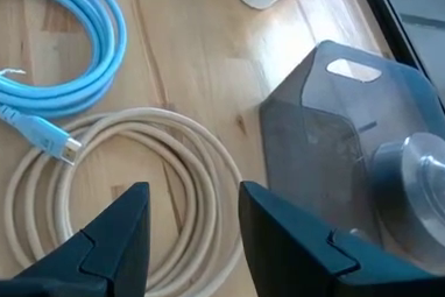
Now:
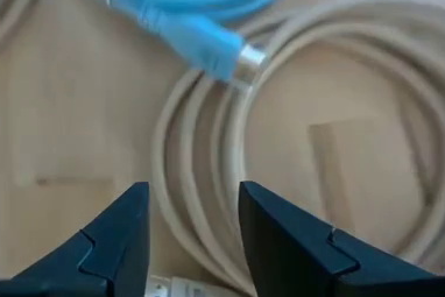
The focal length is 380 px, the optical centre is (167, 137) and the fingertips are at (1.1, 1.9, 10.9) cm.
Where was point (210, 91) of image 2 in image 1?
[46, 163]
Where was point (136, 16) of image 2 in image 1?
out of view
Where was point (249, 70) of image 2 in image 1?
[73, 150]
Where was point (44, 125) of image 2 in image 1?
out of view
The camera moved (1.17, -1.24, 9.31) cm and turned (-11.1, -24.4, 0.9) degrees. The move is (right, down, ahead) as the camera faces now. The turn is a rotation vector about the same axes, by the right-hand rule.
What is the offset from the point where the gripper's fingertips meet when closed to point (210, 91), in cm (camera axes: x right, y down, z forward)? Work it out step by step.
Match in image 1: (46, 163)
Lens distortion: small
Corrected for the turn = (46, 163) rotated by (11.1, 24.4, -0.9) degrees = (212, 89)
Disparity in x = 212 − 210 = 2 px, too small to triangulate
Estimated depth ≈ 17.1 cm
Right of the camera = (x − centre x) × depth / focal length = (210 − 167) × 17.1 / 380 = 1.9 cm
Down from the camera = (y − centre y) × depth / focal length = (91 − 137) × 17.1 / 380 = -2.1 cm
Offset = (right, down, depth) − fingertips = (1.9, -2.1, 17.1) − (1.1, 1.9, 10.9) = (0.8, -4.0, 6.2) cm
If I closed now, would that point be between the fingertips? no
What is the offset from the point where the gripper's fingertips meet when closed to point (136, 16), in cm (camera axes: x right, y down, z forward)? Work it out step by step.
Match in image 1: out of view, so can't triangulate
Estimated depth ≈ 16.1 cm
Right of the camera = (x − centre x) × depth / focal length = (136 − 167) × 16.1 / 380 = -1.3 cm
Down from the camera = (y − centre y) × depth / focal length = (16 − 137) × 16.1 / 380 = -5.1 cm
Offset = (right, down, depth) − fingertips = (-1.3, -5.1, 16.1) − (1.1, 1.9, 10.9) = (-2.4, -7.0, 5.2) cm
If I closed now, would that point be between the fingertips? no
